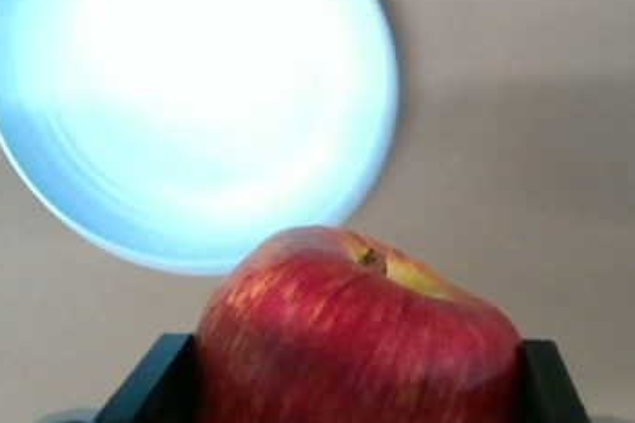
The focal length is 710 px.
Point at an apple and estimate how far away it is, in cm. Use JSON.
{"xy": [356, 393], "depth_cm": 12.1}
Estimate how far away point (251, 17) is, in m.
0.34
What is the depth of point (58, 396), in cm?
41.5
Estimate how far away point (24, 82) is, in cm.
34.3
